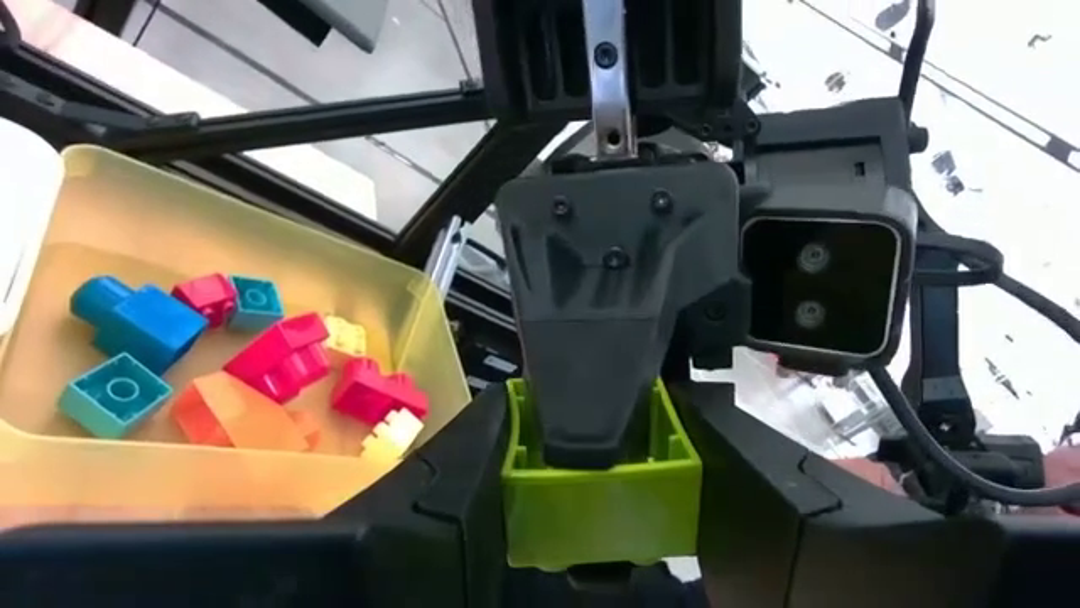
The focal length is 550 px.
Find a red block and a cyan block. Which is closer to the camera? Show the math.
Red block: pixel (208, 293), depth ~ 33.4 cm
Cyan block: pixel (113, 396), depth ~ 26.7 cm
Depths: 26.7 < 33.4
Answer: cyan block
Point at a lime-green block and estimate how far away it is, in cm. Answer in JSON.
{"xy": [616, 514], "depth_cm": 8.7}
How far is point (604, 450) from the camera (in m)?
0.086
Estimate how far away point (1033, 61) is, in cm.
311.0
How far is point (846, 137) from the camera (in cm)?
20.4
